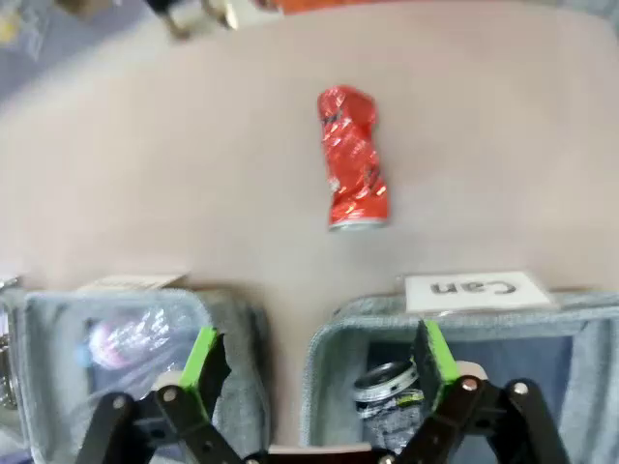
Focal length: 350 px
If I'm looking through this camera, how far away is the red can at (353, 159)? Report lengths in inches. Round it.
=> It's 11 in away.
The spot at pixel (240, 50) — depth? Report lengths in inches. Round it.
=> I'd estimate 14 in.
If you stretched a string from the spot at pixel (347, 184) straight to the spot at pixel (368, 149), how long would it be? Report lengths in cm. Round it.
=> Somewhere around 4 cm.
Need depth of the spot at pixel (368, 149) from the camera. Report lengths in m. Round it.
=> I'd estimate 0.29 m.
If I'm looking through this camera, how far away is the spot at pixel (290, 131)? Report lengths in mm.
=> About 339 mm.
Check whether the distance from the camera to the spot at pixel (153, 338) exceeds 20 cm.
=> yes
